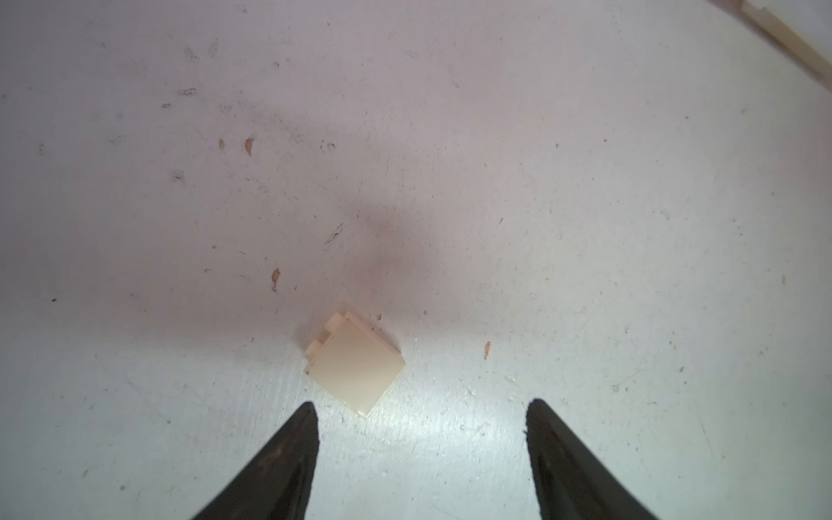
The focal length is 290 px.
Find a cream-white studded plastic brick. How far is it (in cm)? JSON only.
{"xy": [353, 365], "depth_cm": 14.5}
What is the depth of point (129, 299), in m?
0.134
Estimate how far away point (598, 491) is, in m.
0.060
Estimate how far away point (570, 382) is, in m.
0.181
